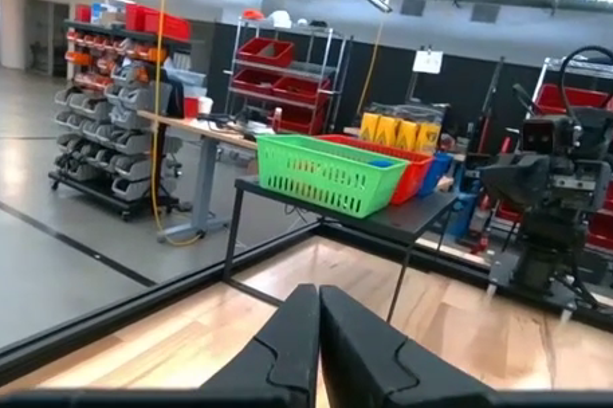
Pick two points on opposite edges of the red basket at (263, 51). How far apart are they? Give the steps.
Real size ≈ 62.3 cm
Opposite edges: (240, 47), (293, 55)
Size in pixels = √((293 - 240)² + (55 - 47)²) = 54 px
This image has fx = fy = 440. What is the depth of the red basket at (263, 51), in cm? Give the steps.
Distance from the camera = focal length × real size / size in pixels = 440 × 62.3 / 54 = 507.6 cm
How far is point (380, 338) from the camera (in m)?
0.074
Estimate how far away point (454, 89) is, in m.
4.611
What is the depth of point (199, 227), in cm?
306.2
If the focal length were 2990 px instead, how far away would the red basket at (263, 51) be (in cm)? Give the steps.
Distance from the camera = focal length × real size / size in pixels = 2990 × 62.3 / 54 = 3449.6 cm
